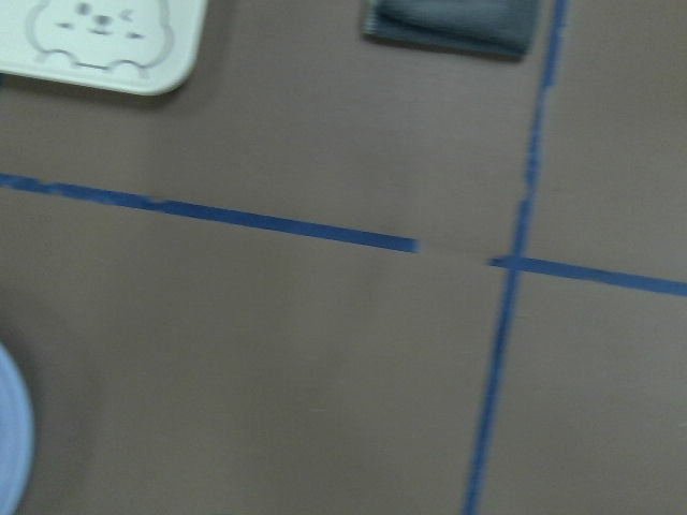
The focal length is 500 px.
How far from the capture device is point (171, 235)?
0.355 metres

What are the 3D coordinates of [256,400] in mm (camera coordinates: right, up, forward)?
(-63, -103, 352)

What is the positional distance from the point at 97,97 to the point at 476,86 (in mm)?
274

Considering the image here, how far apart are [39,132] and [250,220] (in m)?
0.164

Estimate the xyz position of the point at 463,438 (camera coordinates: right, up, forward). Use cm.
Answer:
(8.4, -12.9, 35.2)

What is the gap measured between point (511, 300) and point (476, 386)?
66mm

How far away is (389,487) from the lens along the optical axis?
1.145 feet

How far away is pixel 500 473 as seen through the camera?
1.154 ft

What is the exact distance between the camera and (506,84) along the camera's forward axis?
0.361m

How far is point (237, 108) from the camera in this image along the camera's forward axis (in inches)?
14.12

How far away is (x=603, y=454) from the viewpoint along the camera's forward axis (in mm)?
354

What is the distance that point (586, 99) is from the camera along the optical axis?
363 millimetres

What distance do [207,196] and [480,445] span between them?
0.863 feet

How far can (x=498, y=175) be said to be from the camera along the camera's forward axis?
14.13 inches

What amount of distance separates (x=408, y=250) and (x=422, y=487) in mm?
168

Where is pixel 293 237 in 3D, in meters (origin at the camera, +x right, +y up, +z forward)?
(-0.037, 0.013, 0.356)

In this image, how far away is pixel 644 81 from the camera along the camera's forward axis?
0.365 metres

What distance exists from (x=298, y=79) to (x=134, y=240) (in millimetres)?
165
